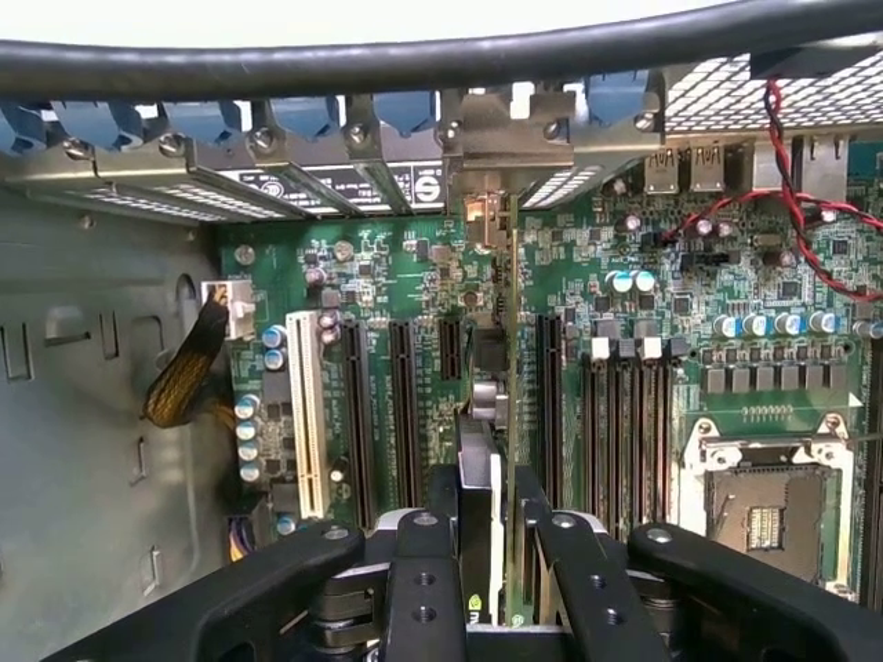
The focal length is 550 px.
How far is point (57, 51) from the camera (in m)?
0.065
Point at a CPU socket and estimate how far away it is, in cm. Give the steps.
Position in the image: (760, 519)
Edge pixels: (676, 486), (853, 504)
Size in pixels = √((853 - 676)² + (504 - 486)²) = 178 px
Real size ≈ 8.0 cm
Depth = focal length × real size / size in pixels = 550 × 8.0 / 178 = 24.7 cm
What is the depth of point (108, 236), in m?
0.165
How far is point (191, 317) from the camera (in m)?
0.218
